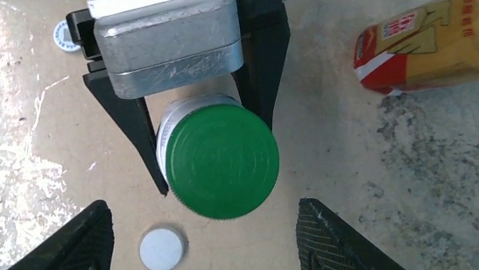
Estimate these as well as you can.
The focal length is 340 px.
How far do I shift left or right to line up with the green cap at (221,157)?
0.005 m right
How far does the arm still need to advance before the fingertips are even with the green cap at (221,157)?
0.018 m
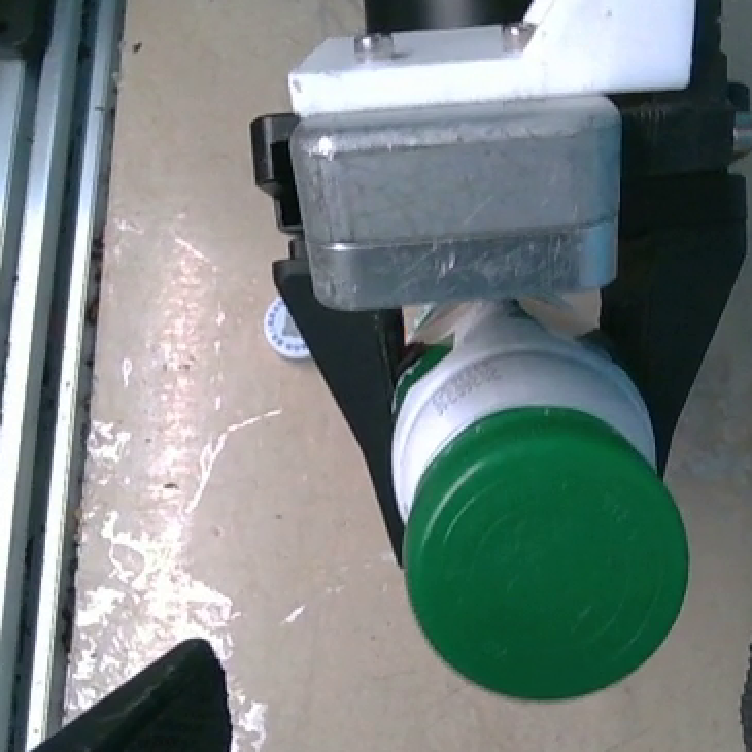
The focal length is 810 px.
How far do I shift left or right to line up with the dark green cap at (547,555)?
0.008 m right
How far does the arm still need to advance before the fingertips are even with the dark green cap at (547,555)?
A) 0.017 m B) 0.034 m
A) 0.017 m
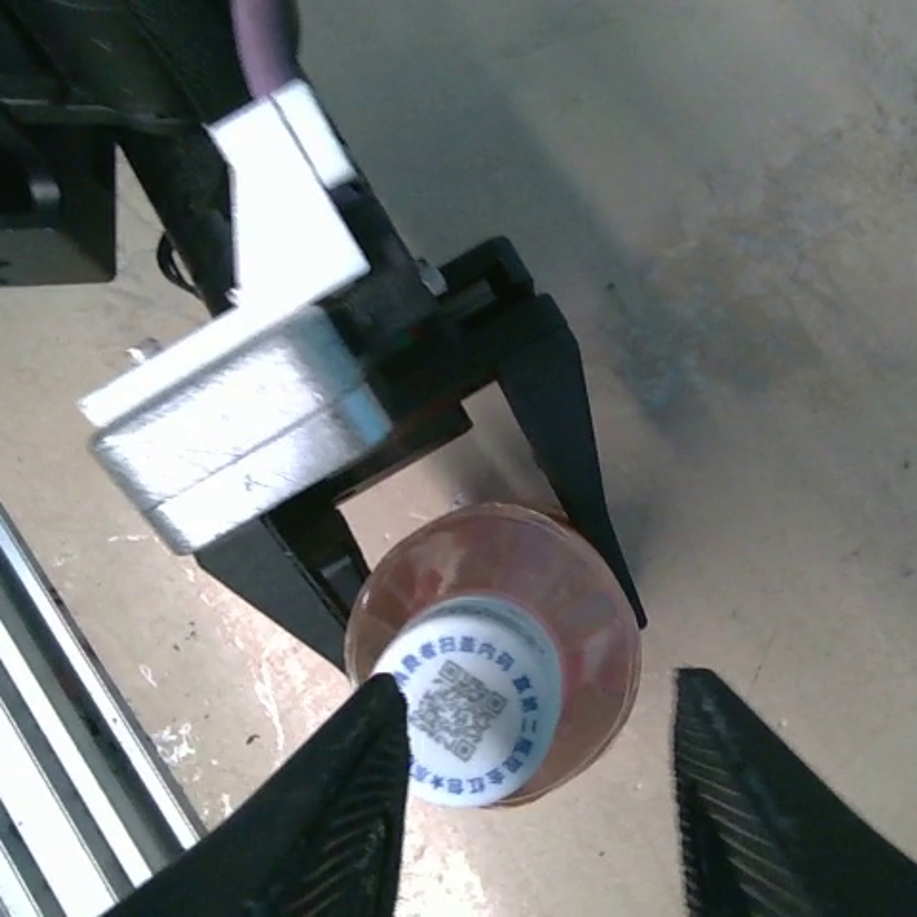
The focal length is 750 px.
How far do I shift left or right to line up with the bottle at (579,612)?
0.008 m right
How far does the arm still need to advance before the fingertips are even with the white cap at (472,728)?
0.016 m
